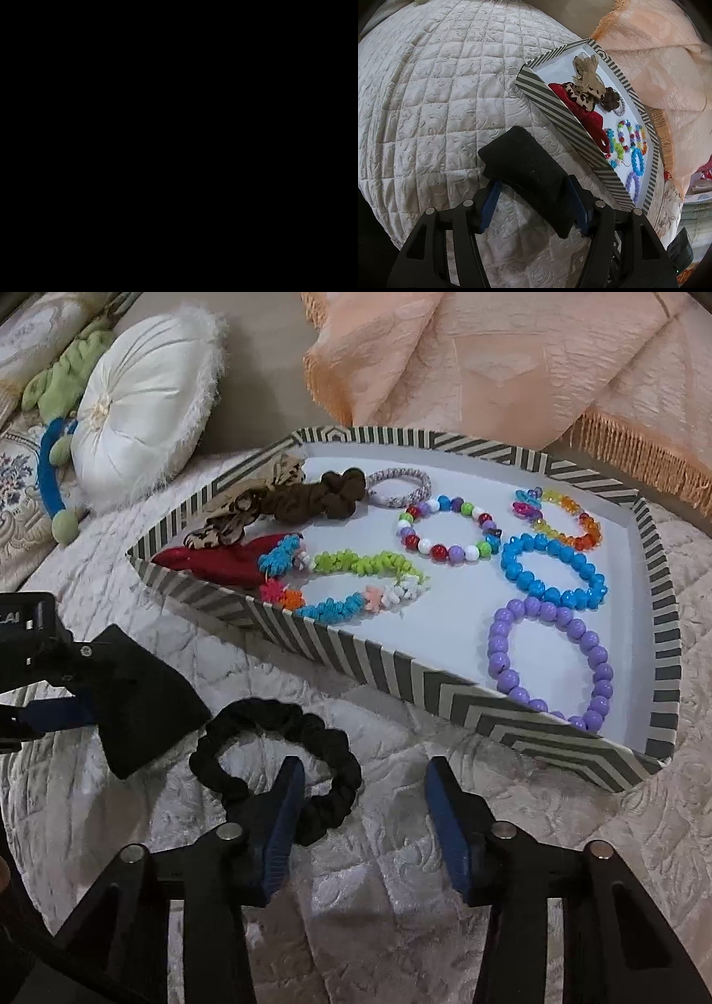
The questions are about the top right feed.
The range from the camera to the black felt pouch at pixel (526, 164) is 0.108 m.
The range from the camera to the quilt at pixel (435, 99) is 0.109 m.
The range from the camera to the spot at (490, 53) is 0.148 m.
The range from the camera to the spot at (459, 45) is 0.130 m.
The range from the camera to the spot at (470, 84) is 0.128 m.
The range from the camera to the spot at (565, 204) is 0.113 m.
